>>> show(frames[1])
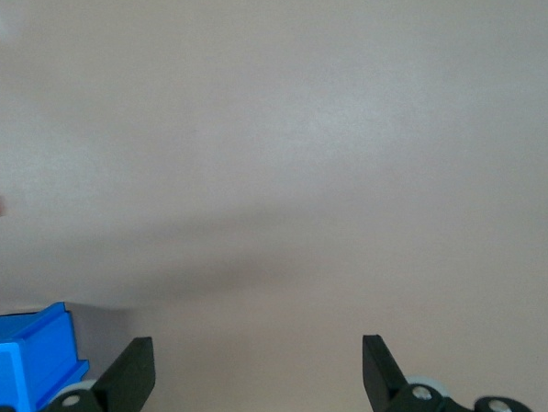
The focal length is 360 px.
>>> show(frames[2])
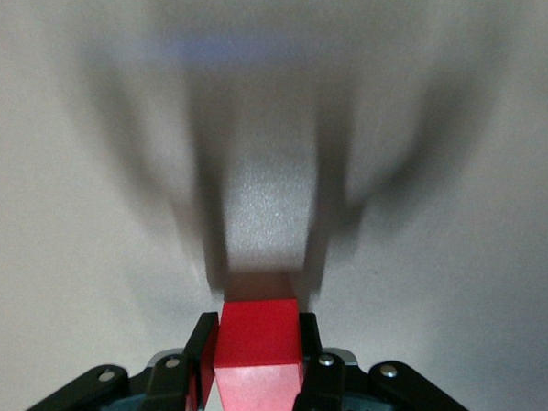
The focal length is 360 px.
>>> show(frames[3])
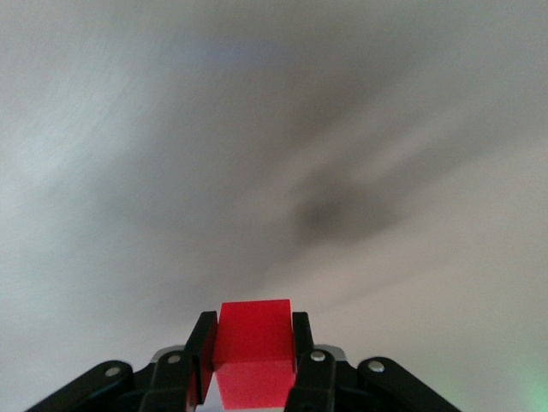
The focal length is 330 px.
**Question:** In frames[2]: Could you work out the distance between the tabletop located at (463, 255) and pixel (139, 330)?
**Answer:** 165 mm.

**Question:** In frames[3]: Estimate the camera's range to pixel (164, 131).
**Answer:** 168 mm.

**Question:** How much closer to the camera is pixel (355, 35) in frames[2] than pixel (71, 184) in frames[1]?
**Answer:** 524 mm.

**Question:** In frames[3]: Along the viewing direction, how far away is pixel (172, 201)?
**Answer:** 197 mm.

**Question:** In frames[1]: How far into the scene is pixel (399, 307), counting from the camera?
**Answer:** 633 mm.

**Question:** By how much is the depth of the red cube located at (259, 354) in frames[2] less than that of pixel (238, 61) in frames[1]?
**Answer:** 456 mm.

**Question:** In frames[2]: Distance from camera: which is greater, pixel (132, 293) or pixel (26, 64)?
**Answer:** Pixel (132, 293).

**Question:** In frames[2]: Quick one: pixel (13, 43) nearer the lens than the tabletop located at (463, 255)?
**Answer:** Yes.

